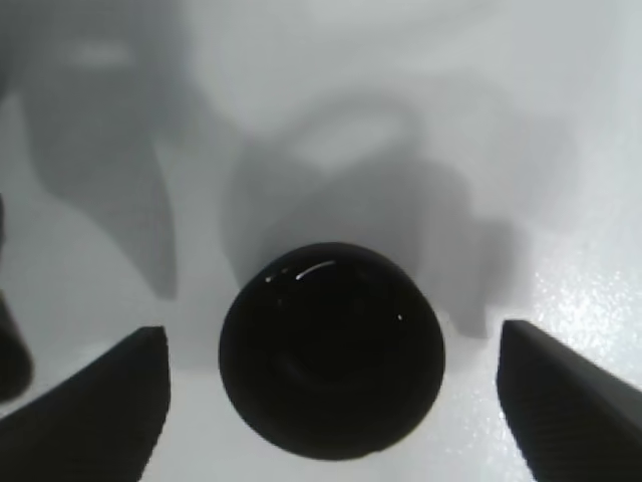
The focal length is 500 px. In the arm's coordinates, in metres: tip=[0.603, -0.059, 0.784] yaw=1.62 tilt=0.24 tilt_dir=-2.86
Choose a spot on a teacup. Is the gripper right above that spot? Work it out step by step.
Teacup: pixel (331, 346)
Where the gripper would land: (325, 310)
Gap right in the image ≈ 0.002 m
Gap up in the image ≈ -0.012 m
Image right, in the arm's axes = (cos(yaw), sin(yaw)) = (cos(1.62), sin(1.62)) = (-0.049, 0.999)
Image up, in the arm's axes = (-sin(yaw), cos(yaw)) = (-0.999, -0.049)
Move = gap right * image right + gap up * image up = 0.002 * (-0.049, 0.999) + (-0.012) * (-0.999, -0.049) = (0.012, 0.003) m
Target = tip + move = (0.603, -0.059) + (0.012, 0.003) = (0.615, -0.056) m
Length of the move = sqrt(0.012^2 + 0.003^2) = 0.012 m
Lined up (within 0.02 m)? 0.012 < 0.02, so yes
